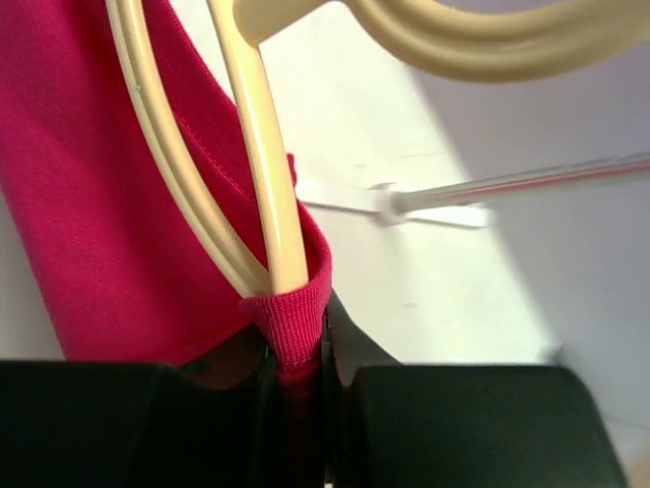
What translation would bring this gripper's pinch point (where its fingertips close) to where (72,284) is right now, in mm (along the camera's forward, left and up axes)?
(4, 92, 3)

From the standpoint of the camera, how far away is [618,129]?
0.448 meters

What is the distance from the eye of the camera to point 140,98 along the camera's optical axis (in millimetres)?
97

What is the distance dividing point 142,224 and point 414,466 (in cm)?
15.3

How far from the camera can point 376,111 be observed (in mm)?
558

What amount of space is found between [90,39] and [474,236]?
1.967ft

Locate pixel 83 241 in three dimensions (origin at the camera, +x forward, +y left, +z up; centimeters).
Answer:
(15.5, 9.5, 0.3)

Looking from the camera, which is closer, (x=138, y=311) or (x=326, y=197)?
(x=138, y=311)

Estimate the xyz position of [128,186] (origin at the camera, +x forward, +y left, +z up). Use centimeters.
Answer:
(15.6, 7.8, 2.5)

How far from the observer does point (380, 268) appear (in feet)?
1.797

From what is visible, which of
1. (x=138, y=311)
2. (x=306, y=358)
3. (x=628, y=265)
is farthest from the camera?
(x=628, y=265)

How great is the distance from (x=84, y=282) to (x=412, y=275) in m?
0.476

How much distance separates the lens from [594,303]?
2.009ft

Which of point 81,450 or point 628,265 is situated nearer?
point 81,450

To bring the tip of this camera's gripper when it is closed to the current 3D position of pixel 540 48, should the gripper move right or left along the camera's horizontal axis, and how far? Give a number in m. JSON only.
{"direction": "right", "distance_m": 0.037}

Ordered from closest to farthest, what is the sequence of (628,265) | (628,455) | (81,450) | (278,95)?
(81,450), (278,95), (628,265), (628,455)

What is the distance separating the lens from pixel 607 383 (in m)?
0.693

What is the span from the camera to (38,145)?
5.90 inches

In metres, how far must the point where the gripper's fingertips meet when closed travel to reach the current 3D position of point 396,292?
0.426

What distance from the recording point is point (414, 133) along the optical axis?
591 mm

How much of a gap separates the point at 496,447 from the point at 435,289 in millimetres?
587

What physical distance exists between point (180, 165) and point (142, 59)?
0.090 ft

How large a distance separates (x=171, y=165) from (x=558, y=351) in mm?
814

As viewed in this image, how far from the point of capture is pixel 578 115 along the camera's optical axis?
469mm

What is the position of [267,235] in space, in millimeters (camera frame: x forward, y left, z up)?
(92, 13, 3)

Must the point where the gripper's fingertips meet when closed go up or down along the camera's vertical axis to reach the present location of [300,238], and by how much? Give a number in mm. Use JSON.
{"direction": "up", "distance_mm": 19}

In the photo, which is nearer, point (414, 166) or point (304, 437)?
point (304, 437)
